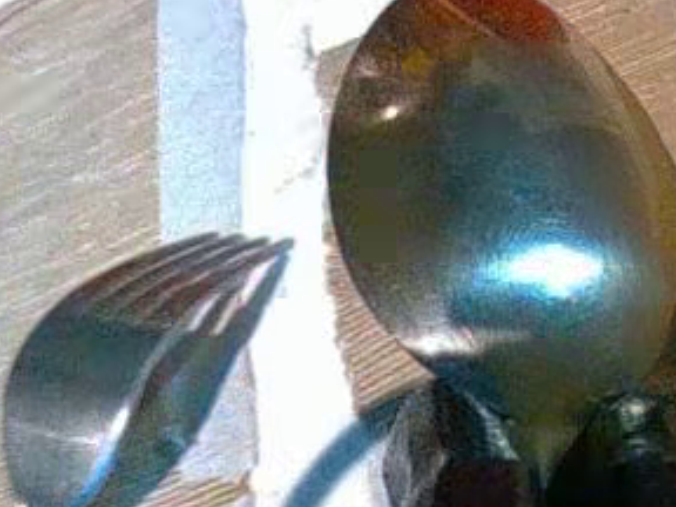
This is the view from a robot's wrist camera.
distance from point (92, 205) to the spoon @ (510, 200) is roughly 11.4 cm
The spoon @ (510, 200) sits 9.8 cm from the camera.
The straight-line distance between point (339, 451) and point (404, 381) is 1.3 cm.
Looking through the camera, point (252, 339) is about 14.7 cm away.
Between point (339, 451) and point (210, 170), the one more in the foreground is point (339, 451).
